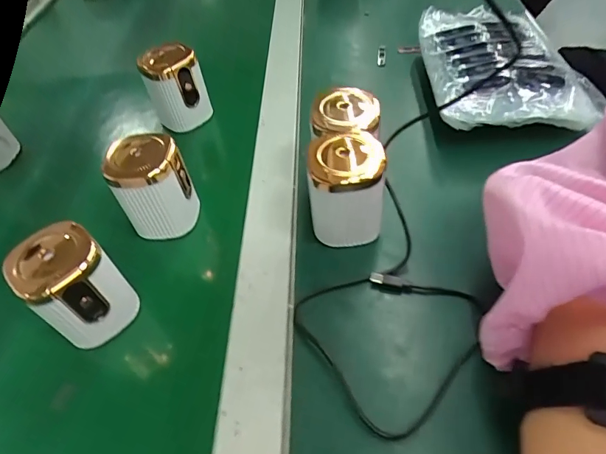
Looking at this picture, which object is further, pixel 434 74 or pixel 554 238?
pixel 434 74

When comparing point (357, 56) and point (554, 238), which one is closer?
point (554, 238)

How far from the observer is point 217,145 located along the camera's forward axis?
50.3 cm

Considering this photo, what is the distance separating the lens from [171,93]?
1.396 feet

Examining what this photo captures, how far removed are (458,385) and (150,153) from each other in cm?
27.3

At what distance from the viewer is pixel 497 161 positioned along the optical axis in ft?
1.309

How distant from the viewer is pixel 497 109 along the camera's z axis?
1.254 ft

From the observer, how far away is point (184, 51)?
0.422 metres

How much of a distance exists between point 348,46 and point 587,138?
38.9 cm

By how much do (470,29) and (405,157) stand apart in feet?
0.665

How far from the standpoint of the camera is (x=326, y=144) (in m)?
0.310

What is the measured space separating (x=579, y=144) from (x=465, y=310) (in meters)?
0.177

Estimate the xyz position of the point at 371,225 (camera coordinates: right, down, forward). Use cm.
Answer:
(6.0, -0.2, 37.2)

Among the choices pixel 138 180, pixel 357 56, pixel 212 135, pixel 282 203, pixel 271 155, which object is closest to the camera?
pixel 138 180

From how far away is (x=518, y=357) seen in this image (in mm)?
257

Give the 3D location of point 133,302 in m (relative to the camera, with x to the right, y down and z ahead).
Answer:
(-0.123, 0.055, 0.310)

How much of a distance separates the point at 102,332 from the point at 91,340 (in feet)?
0.034

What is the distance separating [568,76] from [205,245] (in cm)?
38.6

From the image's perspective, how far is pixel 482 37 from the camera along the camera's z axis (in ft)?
1.520

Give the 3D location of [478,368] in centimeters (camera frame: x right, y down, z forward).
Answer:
(10.9, 8.8, 26.6)

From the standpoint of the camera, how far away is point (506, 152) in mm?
395

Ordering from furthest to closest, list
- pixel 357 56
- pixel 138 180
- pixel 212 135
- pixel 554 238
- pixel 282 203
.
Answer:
pixel 357 56, pixel 212 135, pixel 282 203, pixel 138 180, pixel 554 238

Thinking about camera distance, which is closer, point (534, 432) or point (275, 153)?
point (534, 432)
